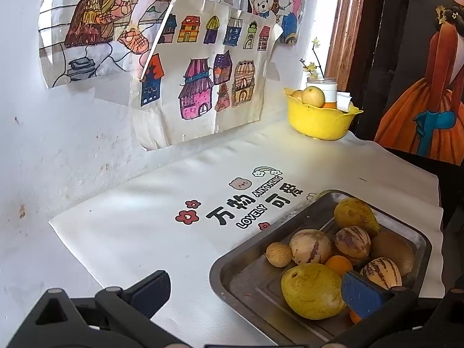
Input: right or left: where does the small brown longan have to go to get to the striped fruit @ (382, 271)?
Output: right
Input: Does the small brown longan measure narrower than 0.6 inches?
Output: no
Input: Horizontal centring check: should the yellow bowl @ (320, 123) move left or right, with the camera held still?
Output: left
Input: The yellow bowl @ (320, 123) is the goal; which way does the small brown longan move relative to the camera: farther or closer?
Output: farther
Input: The striped fruit @ (382, 271) doesn't move. Which direction in the frame, up or down, does the yellow bowl @ (320, 123) have to travel to reach it?
Output: down
Input: The yellow bowl @ (320, 123) is where the striped fruit @ (382, 271) needs to go. Does it have to move closer to the camera or farther from the camera?
Output: farther
